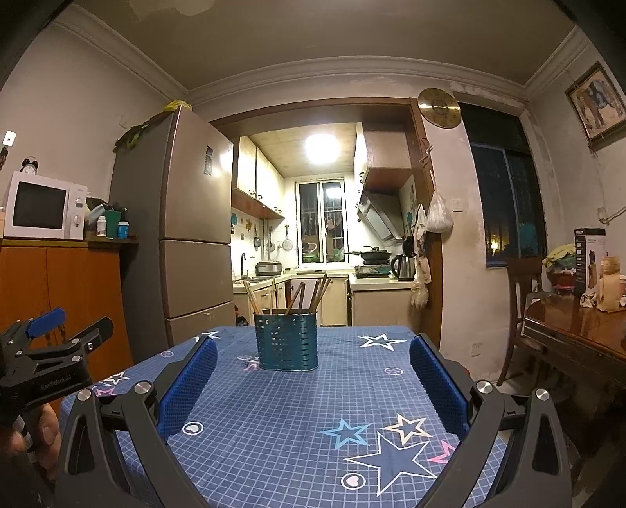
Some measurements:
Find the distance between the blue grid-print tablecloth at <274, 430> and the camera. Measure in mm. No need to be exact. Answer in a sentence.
The camera sees the blue grid-print tablecloth at <274, 430> at a depth of 305 mm.
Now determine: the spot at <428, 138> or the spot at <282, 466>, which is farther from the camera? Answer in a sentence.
Of the spot at <428, 138> and the spot at <282, 466>, the more remote from the camera is the spot at <428, 138>.
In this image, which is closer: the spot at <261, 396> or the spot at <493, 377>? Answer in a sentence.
Of the spot at <261, 396> and the spot at <493, 377>, the camera is closer to the spot at <261, 396>.
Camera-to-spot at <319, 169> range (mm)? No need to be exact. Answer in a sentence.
The camera sees the spot at <319, 169> at a depth of 3430 mm.
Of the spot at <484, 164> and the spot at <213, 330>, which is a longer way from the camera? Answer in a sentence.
Of the spot at <484, 164> and the spot at <213, 330>, the one with the larger depth is the spot at <484, 164>.
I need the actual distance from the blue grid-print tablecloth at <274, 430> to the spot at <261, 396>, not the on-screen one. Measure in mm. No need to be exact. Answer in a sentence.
The direct distance between the blue grid-print tablecloth at <274, 430> and the spot at <261, 396> works out to 116 mm.
